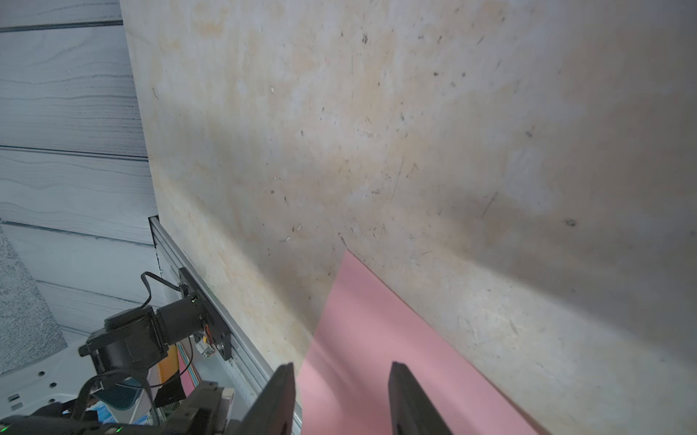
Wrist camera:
how far away is point [576, 261] from the camera in this shot
Use m. -> ~0.094 m
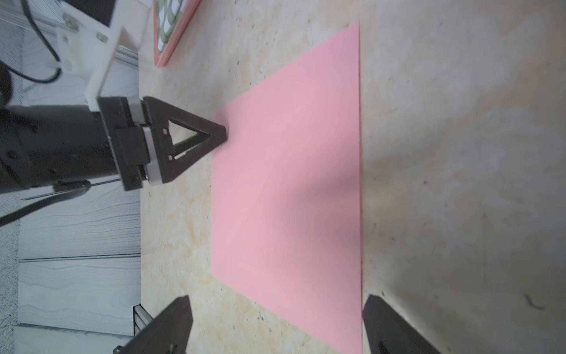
how far away is point [282, 333] from the camera in this shot
Use m. -> ~0.157 m
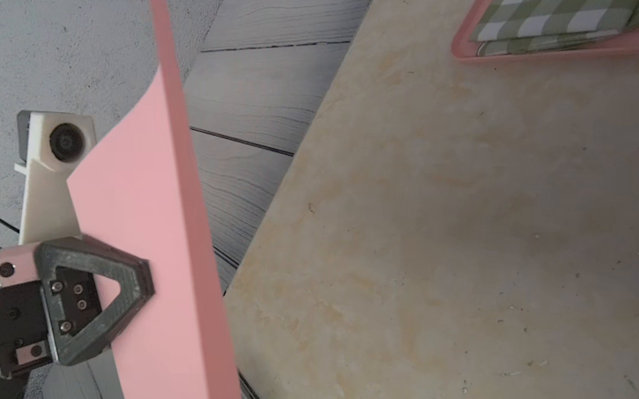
how far away is point [277, 373] from the camera in this shot
Use m. -> ~0.519 m
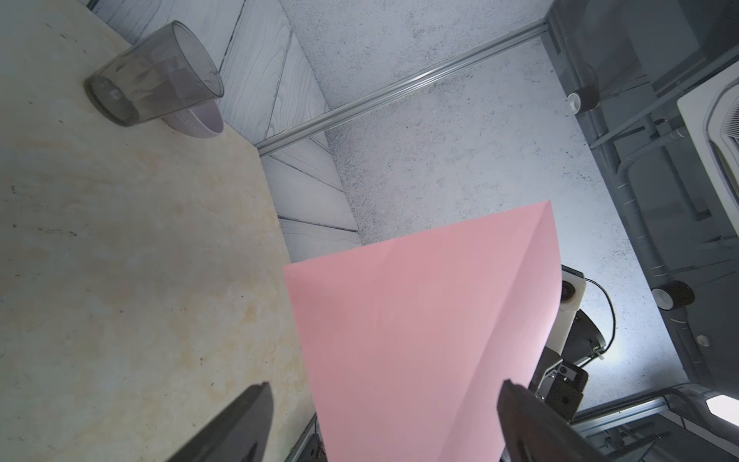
how far away is point [213, 25] from the camera in this shot
Use m. -> ~0.481 m
